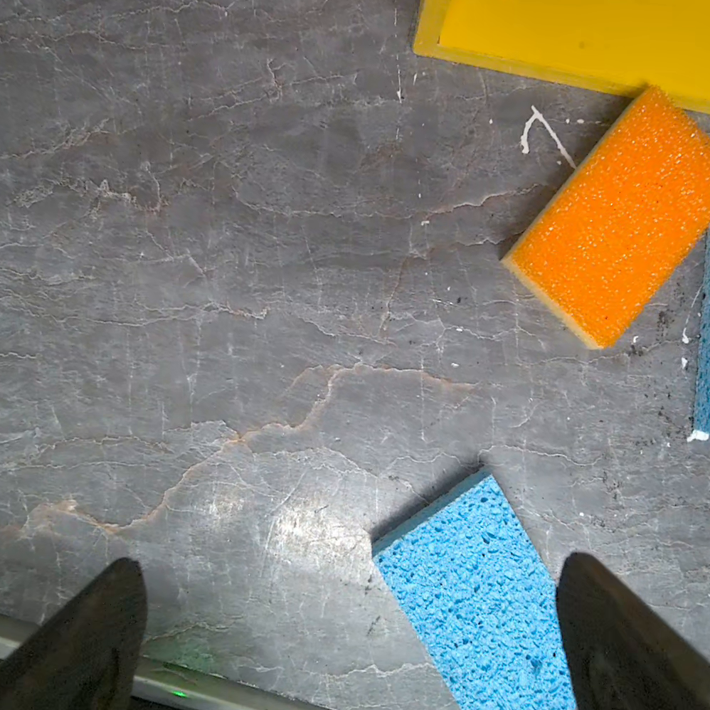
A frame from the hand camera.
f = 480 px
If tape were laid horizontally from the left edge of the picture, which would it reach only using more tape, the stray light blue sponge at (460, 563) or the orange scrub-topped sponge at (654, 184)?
the orange scrub-topped sponge

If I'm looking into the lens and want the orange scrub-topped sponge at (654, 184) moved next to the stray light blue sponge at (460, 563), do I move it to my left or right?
right

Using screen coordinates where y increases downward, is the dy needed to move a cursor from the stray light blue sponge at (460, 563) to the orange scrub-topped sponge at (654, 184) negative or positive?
negative

